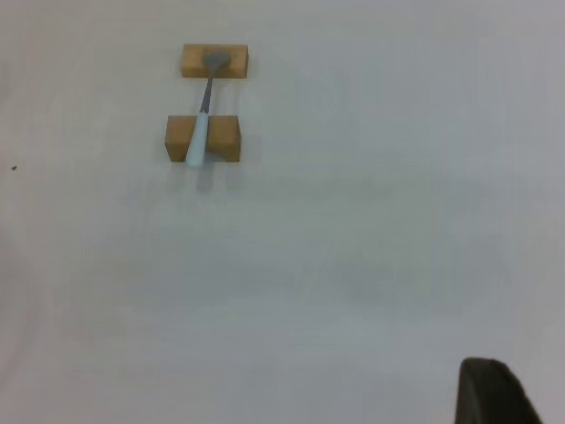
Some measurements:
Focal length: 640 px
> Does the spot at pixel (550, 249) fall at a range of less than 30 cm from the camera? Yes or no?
no
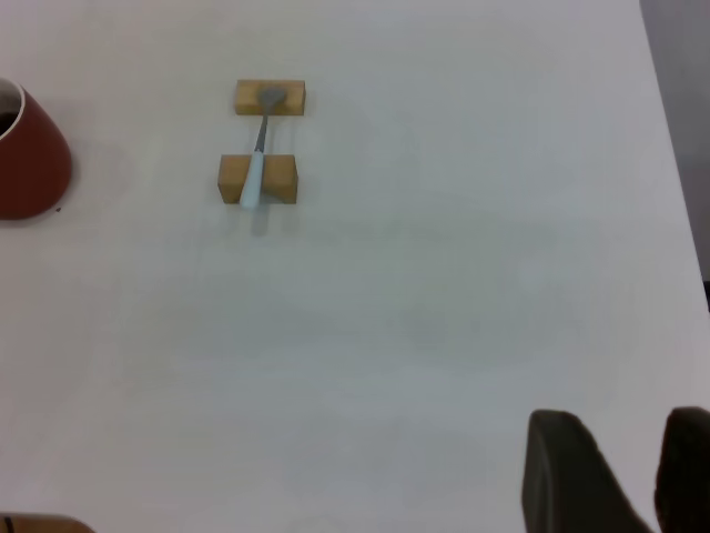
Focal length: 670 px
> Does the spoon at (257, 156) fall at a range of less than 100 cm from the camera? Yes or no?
yes
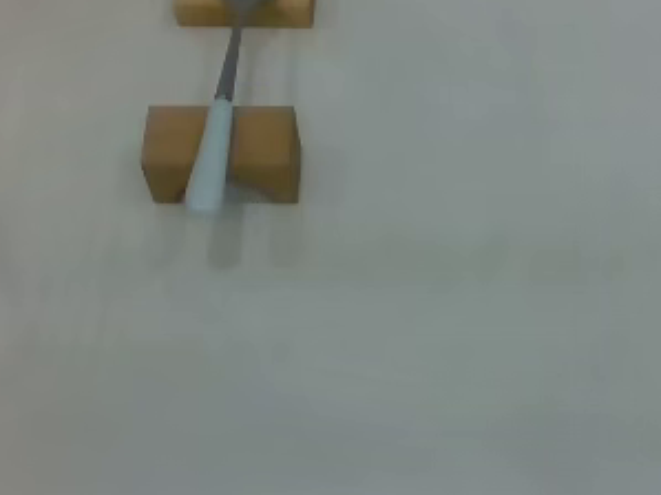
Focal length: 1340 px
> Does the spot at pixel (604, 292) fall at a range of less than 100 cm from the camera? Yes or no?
yes
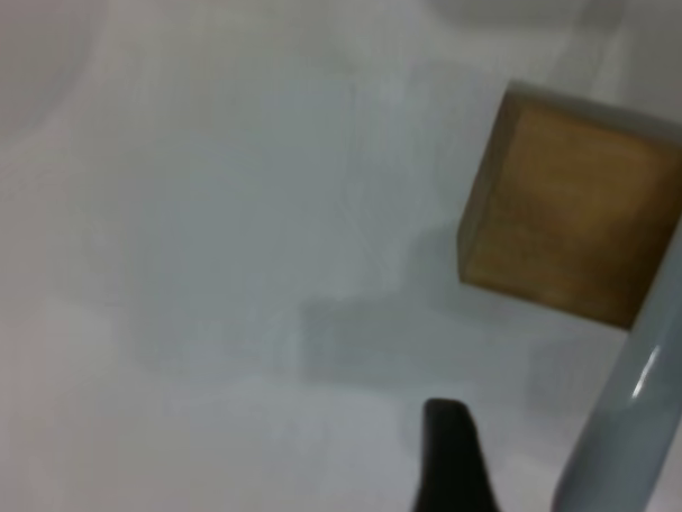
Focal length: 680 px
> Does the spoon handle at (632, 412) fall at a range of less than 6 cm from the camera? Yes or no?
no
